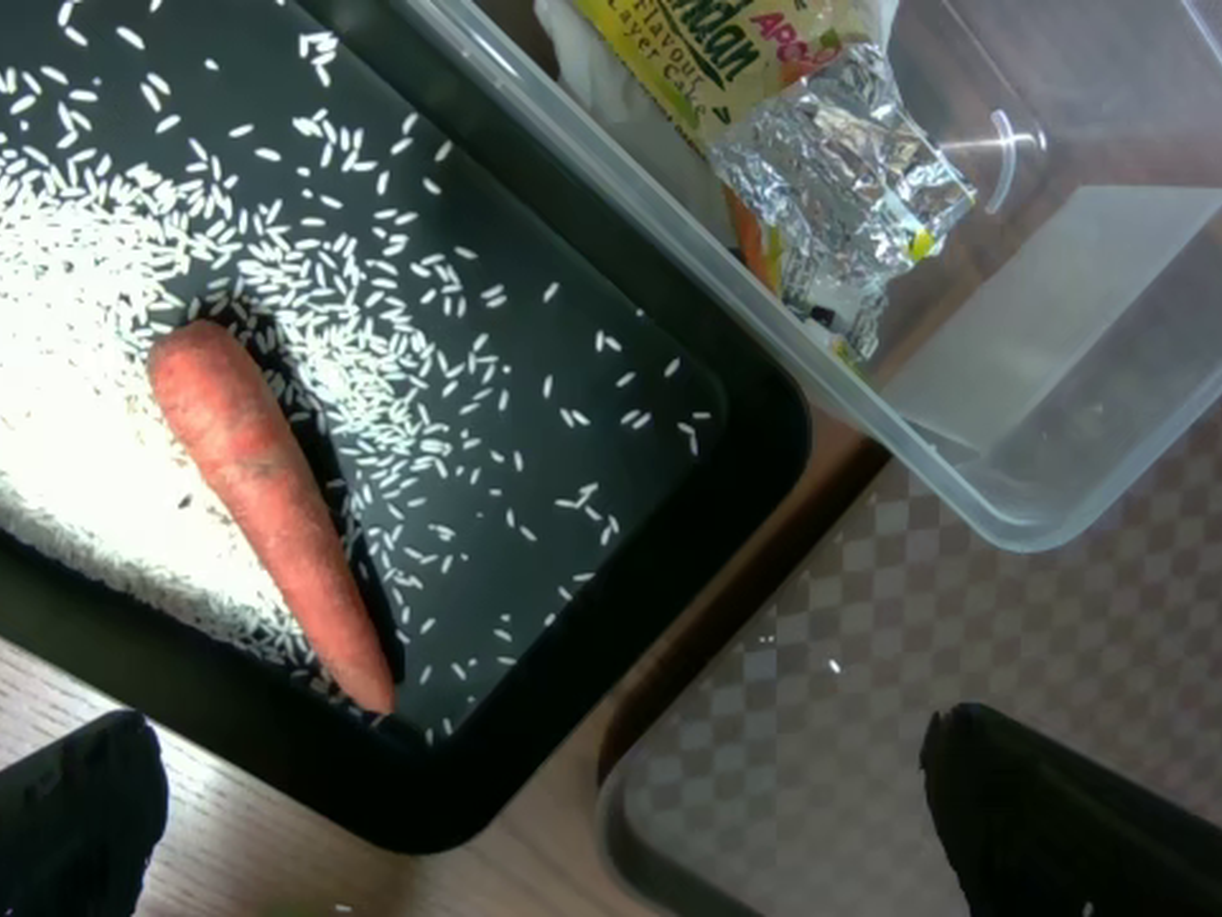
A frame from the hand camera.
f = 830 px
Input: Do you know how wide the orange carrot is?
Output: ~2.4 cm
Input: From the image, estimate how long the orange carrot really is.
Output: ~13.3 cm
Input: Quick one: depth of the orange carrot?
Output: ~21.8 cm
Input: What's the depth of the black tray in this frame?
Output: ~28.3 cm
